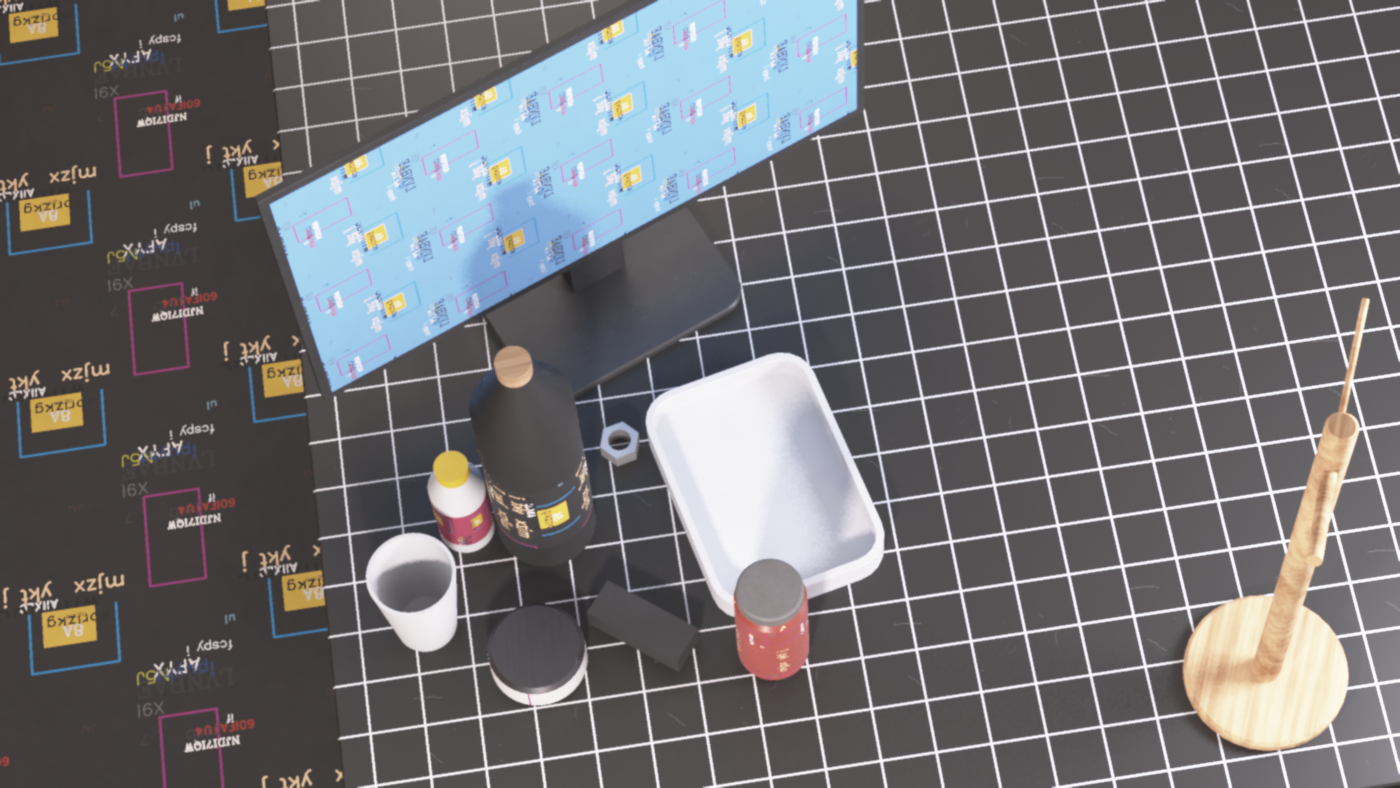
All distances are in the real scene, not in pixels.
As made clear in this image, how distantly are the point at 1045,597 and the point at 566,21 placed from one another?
75.3 centimetres

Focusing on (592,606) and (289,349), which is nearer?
(592,606)

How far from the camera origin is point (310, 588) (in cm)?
371.7

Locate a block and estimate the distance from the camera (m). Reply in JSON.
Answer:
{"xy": [643, 625], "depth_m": 2.726}

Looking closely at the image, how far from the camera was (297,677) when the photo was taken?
144.33 inches

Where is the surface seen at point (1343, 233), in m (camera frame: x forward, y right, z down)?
(2.899, 0.596, -0.149)

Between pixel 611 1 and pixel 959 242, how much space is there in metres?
0.430

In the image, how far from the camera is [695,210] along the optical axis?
2.941 metres

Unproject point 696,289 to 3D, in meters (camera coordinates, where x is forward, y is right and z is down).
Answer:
(2.891, -0.003, -0.097)

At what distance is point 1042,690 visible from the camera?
2710 millimetres

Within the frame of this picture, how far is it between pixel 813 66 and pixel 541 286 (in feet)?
1.102

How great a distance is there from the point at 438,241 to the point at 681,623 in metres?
0.393

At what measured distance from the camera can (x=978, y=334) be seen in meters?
2.868

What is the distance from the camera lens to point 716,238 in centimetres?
292.6

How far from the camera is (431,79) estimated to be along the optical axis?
9.907 feet

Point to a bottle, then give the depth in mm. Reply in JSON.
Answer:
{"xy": [460, 503], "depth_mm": 2710}

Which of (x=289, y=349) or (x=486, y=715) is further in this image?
(x=289, y=349)

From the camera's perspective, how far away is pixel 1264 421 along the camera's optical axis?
2.816 m

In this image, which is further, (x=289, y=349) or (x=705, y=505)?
(x=289, y=349)
